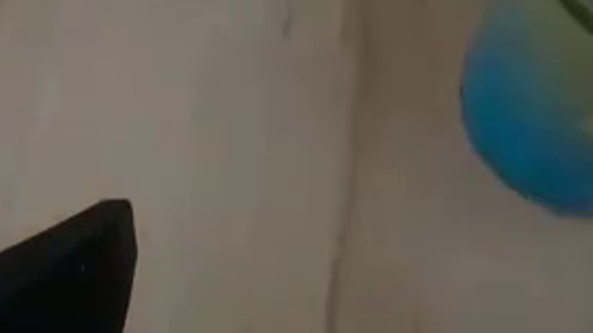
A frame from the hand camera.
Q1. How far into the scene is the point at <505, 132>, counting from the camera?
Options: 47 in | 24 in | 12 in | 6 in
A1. 6 in

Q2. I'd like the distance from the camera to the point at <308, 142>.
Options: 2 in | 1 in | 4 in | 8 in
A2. 8 in

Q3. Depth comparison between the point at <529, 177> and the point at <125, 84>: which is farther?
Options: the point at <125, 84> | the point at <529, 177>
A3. the point at <125, 84>

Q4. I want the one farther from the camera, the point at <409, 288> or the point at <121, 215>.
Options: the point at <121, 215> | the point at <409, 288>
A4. the point at <409, 288>

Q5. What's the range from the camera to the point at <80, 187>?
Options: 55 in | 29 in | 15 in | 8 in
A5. 8 in

